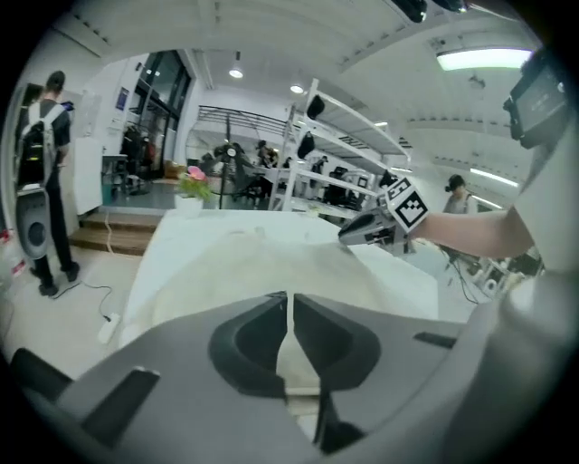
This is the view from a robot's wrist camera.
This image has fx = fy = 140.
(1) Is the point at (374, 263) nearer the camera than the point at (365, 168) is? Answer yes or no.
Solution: Yes
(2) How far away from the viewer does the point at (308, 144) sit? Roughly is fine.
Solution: About 1153 mm
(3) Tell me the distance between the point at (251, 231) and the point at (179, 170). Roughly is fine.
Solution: About 5972 mm
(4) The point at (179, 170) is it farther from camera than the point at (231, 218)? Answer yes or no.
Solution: Yes
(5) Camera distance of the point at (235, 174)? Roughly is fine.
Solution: About 1256 mm
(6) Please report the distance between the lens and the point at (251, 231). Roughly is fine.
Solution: About 389 mm
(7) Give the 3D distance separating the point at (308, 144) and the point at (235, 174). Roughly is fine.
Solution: About 759 mm
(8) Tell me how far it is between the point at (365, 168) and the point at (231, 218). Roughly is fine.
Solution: About 2453 mm
